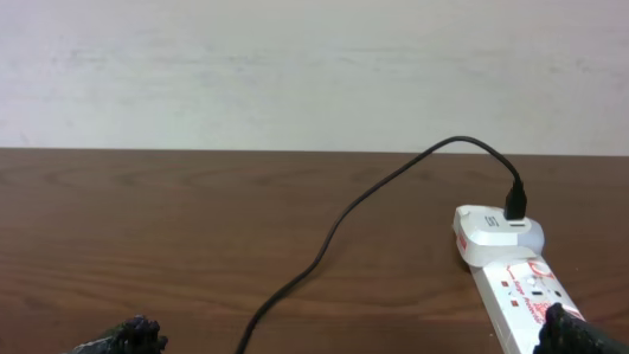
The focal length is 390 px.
Question: How far should you strafe to line up with the white adapter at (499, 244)?
Answer: 136 mm right

Question: Along the line the hand is pointing, how far ahead of the fingertips does the white adapter lie?
Answer: 216 mm

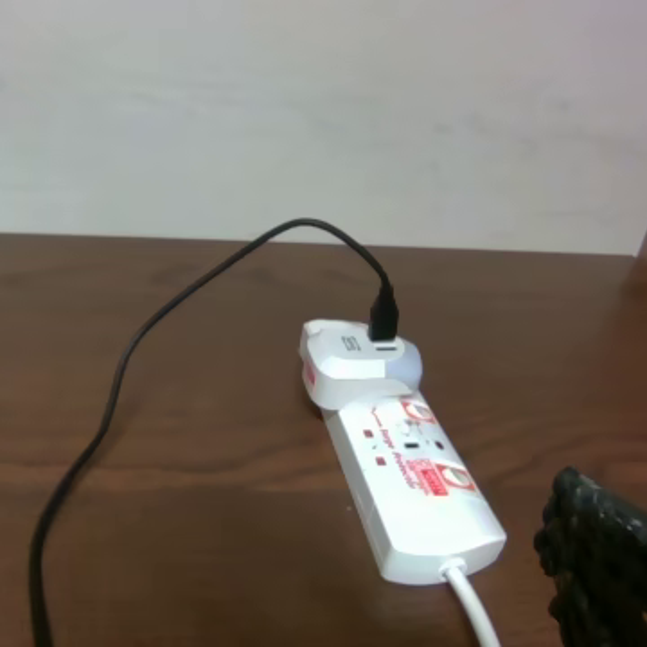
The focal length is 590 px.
Question: How far should you strafe to line up with the white adapter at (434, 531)?
Answer: 92 mm right

Question: Along the line the hand is pointing, how far ahead of the fingertips does the white adapter lie?
Answer: 139 mm

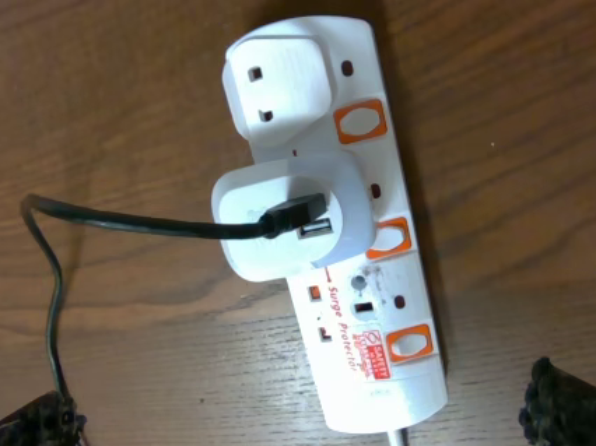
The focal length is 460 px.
Question: How far should you strafe to line up with the white adapter at (302, 74)?
Answer: 9 mm right

Question: Along the line the hand is pointing, how far ahead of the fingertips does the white adapter at (302, 74) lie?
Answer: 138 mm

